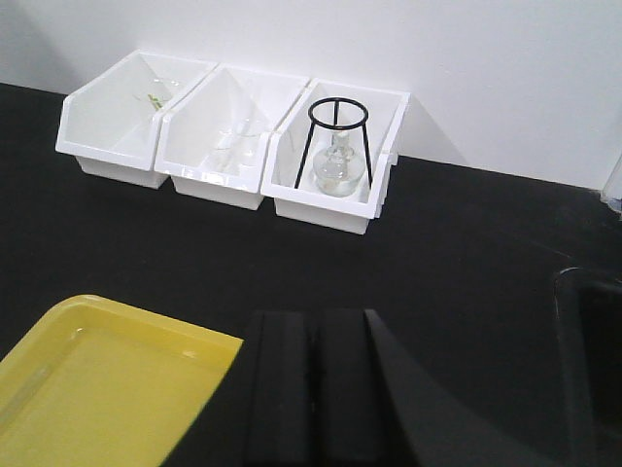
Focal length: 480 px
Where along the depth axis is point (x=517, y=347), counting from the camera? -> 0.537m, roughly.
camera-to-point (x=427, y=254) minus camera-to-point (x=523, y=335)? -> It's 0.092m farther away.
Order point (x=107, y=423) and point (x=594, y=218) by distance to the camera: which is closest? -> Point (x=107, y=423) is in front.
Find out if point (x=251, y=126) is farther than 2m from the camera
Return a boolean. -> false
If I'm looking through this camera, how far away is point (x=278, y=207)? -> Maybe 0.681m.
